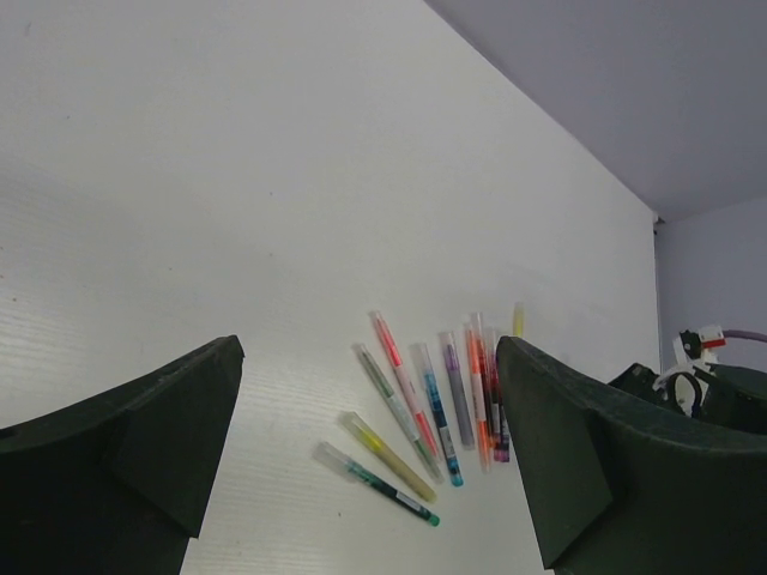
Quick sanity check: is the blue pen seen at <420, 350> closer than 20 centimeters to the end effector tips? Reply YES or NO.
NO.

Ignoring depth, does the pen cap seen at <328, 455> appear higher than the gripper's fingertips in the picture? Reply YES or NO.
NO.

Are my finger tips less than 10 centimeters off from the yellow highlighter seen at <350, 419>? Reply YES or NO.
NO.

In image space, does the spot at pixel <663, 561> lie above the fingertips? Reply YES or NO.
NO.

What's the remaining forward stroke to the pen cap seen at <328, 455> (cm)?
5.1 centimeters.

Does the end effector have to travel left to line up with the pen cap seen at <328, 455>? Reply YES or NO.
YES.

